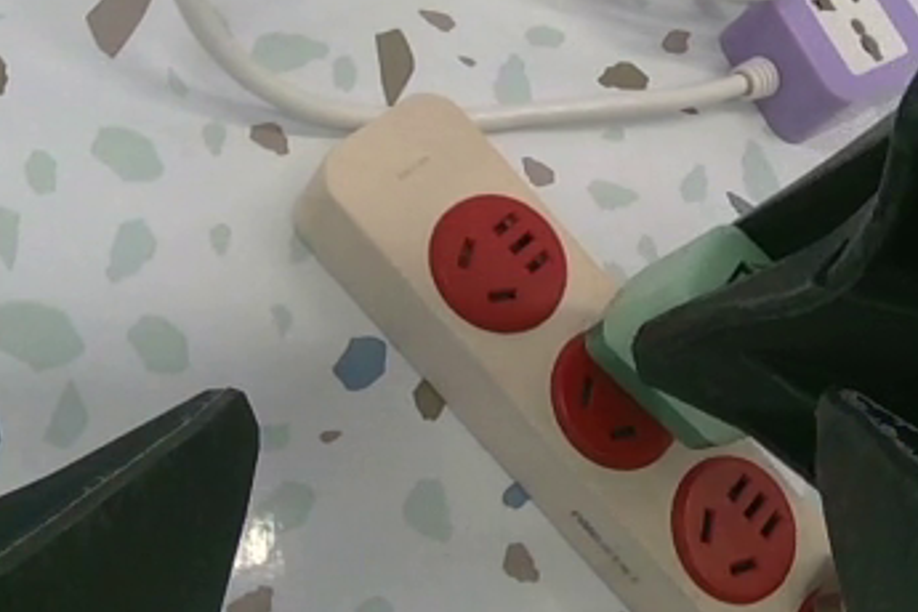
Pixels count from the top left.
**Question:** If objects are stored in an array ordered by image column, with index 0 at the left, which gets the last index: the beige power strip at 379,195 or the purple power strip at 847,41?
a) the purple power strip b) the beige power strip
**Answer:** a

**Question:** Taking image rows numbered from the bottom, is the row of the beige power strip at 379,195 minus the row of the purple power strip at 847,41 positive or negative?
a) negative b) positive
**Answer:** a

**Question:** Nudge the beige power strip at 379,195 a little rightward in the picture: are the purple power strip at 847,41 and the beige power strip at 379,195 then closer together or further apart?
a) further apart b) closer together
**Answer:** b

